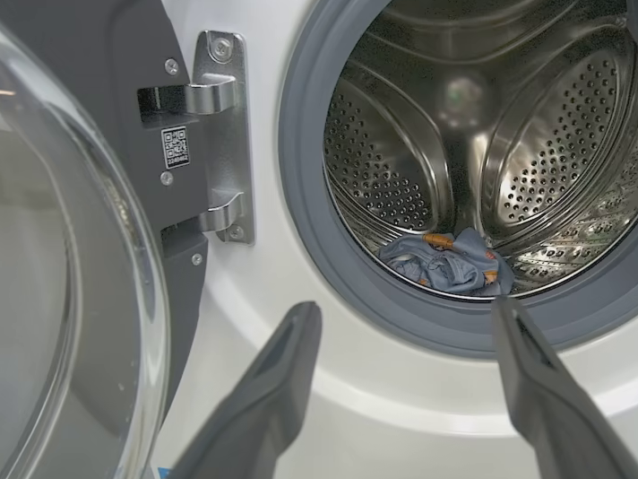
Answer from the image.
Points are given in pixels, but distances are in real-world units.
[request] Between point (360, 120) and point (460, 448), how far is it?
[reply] 42.8 centimetres
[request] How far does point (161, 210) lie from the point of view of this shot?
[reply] 25.6 centimetres
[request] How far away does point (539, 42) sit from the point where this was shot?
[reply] 50.0 centimetres
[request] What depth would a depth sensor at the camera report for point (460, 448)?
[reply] 38.7 centimetres
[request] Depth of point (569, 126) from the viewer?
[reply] 56.3 centimetres
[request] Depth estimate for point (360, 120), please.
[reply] 61.3 centimetres
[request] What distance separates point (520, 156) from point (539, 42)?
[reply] 15.8 centimetres
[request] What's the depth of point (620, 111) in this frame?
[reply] 53.3 centimetres
